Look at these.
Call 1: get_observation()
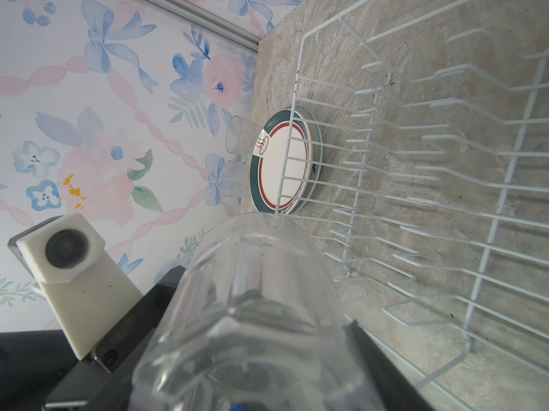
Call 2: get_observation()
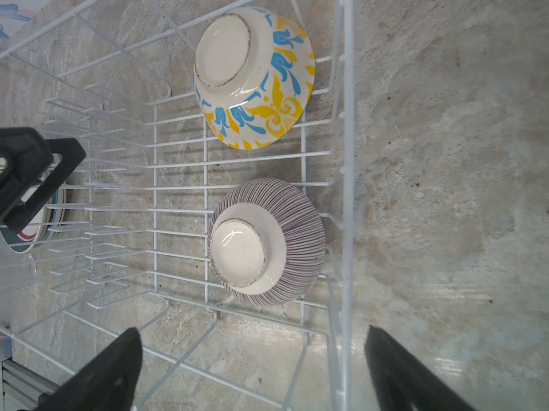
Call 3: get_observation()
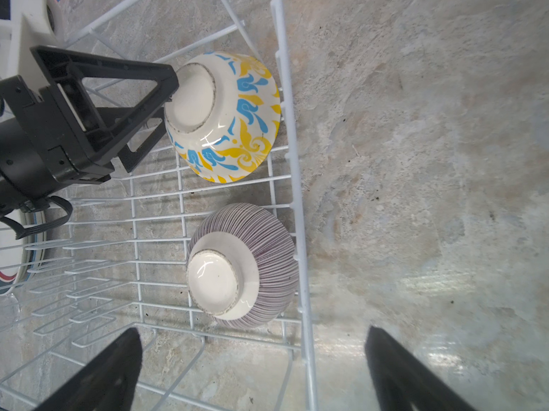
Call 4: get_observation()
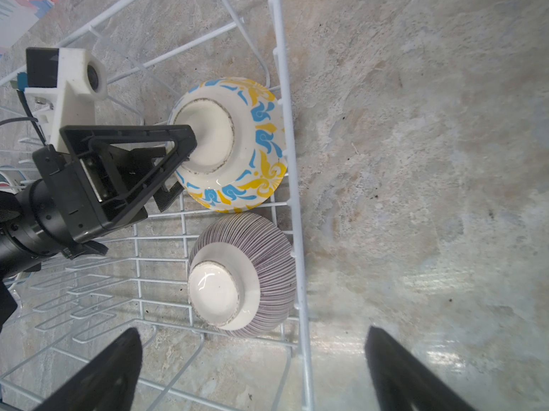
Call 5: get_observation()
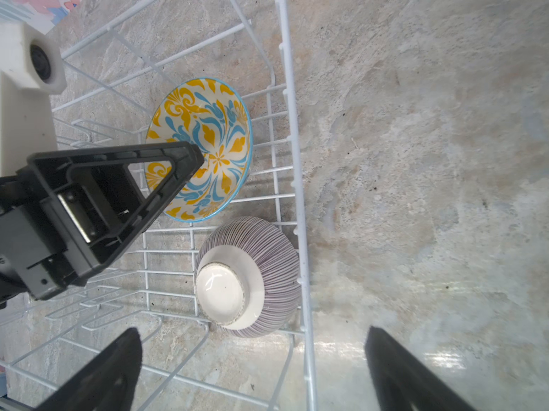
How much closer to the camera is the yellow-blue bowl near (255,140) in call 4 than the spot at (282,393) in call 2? 0.078m
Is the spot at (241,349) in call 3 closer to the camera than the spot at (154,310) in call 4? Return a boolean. true
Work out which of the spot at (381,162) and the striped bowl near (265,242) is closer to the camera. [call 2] the striped bowl near (265,242)
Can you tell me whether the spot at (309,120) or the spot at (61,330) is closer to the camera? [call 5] the spot at (309,120)
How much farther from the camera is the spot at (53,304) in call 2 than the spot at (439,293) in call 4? 0.231m
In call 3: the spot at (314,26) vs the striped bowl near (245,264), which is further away the spot at (314,26)
